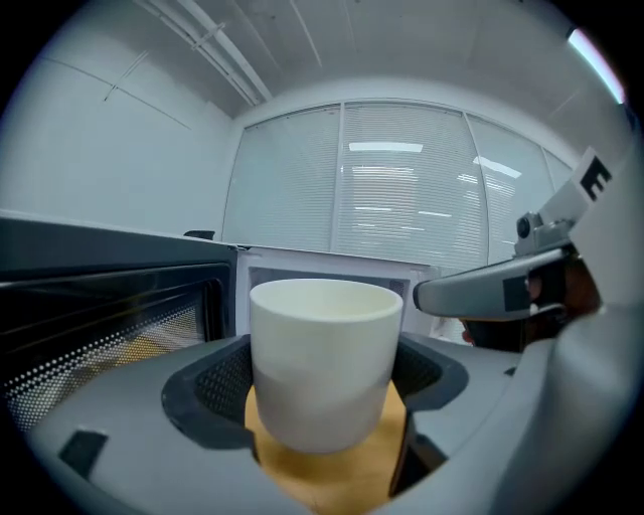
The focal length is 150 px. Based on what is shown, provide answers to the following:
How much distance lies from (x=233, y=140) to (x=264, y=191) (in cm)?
101.0

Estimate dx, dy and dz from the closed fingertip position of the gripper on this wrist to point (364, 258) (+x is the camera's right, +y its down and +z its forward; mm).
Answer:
(63, -54, 136)

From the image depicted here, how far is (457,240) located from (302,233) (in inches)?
44.13

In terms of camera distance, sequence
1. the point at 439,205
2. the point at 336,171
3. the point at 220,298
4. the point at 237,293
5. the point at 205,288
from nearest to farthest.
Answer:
the point at 205,288 < the point at 220,298 < the point at 237,293 < the point at 439,205 < the point at 336,171

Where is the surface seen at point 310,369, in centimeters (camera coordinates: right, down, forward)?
(-0.4, 3.8, 4.5)

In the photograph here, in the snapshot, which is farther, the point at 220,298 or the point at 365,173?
the point at 365,173

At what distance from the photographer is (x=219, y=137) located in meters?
1.345

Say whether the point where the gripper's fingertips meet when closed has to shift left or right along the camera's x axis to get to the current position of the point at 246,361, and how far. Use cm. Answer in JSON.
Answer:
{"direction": "left", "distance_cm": 4.5}

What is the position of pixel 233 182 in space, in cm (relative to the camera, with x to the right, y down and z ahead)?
(-95.3, -82.3, 141.1)

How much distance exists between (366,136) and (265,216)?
109.4 cm

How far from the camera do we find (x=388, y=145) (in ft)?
3.161

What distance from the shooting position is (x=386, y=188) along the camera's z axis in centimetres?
97.5

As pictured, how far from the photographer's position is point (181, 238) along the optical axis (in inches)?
3.66

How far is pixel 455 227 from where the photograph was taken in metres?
0.836

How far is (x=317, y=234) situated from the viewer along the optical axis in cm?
111.4

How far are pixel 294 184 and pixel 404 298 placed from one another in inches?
47.52

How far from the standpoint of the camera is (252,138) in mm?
1377

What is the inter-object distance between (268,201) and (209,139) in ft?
3.968

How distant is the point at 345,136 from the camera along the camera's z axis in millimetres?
1057

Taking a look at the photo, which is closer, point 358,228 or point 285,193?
point 358,228

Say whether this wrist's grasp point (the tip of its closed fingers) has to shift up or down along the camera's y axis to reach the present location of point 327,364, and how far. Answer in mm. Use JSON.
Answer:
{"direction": "up", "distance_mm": 18}

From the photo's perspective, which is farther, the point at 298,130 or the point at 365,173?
the point at 298,130

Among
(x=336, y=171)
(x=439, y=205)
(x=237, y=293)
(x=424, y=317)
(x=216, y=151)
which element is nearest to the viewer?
(x=237, y=293)

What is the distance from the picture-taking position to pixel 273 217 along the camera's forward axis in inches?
48.81

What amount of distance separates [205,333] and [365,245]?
98.7cm

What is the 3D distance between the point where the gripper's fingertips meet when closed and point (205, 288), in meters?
0.147

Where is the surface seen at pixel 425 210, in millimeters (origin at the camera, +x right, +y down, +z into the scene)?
(706, -327, 901)
